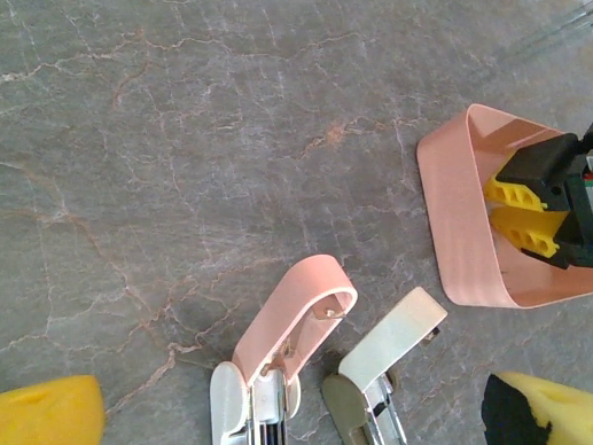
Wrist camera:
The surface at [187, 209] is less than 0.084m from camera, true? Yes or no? No.
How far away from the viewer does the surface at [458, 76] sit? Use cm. Around 38.0cm.
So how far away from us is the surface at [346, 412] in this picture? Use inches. Around 8.0in.
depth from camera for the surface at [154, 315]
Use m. Around 0.173m.
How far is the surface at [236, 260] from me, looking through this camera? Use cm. Around 20.3cm.
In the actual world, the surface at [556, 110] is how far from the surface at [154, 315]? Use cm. Around 50.8cm.
